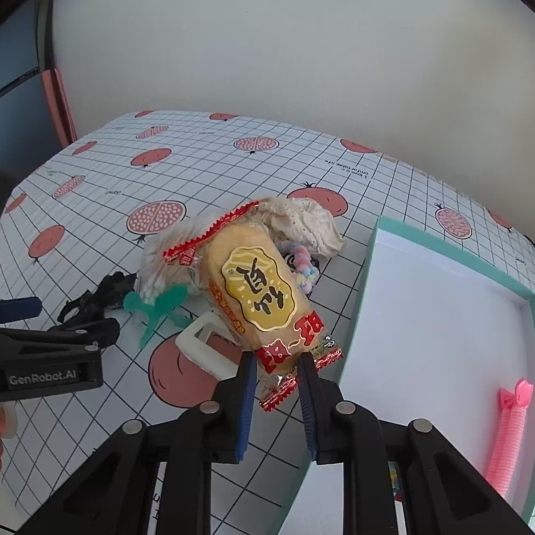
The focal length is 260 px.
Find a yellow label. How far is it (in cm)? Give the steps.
Pixel: (251, 277)
Edges: (234, 248), (282, 327)
Size in pixels = √((282 - 234)² + (327 - 248)²) = 92 px
Real size ≈ 4.2 cm
Distance = focal length × real size / size in pixels = 260 × 4.2 / 92 = 11.9 cm
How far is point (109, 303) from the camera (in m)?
0.169
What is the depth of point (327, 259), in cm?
22.6
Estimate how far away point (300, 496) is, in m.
0.119
